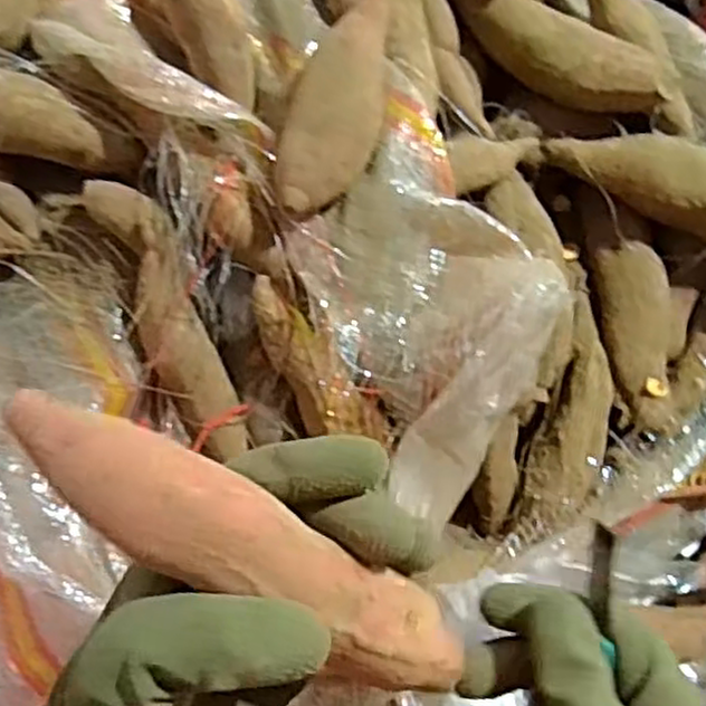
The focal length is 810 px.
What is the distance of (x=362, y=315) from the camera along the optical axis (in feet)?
1.57

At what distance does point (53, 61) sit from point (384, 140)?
0.654 ft

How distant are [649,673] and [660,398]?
0.27m

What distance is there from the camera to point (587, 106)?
0.55 m

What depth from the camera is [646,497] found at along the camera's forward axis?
1.640 feet

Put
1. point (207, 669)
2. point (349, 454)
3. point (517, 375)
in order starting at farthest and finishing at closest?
point (517, 375) > point (349, 454) > point (207, 669)

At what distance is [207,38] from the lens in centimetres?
48.0

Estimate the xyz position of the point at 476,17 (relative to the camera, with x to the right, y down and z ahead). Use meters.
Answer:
(0.087, -0.234, 0.576)

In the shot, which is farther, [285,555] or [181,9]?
[181,9]

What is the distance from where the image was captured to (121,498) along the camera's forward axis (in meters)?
0.26

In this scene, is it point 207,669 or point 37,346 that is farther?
point 37,346

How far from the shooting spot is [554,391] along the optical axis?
21.01 inches

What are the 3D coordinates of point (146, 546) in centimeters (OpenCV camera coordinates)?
(-6.6, 6.3, 26.2)

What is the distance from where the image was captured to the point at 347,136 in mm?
463

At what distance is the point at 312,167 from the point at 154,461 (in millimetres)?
242

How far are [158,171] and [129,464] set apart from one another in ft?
0.84

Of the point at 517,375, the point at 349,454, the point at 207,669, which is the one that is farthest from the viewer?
the point at 517,375

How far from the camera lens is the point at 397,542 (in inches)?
11.41

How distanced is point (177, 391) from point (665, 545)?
32.5cm

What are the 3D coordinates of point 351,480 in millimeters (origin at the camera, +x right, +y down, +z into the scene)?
(0, 48, 297)

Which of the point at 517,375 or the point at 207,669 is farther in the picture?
the point at 517,375

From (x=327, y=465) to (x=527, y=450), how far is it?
10.71 inches

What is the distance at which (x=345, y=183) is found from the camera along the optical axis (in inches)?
18.79
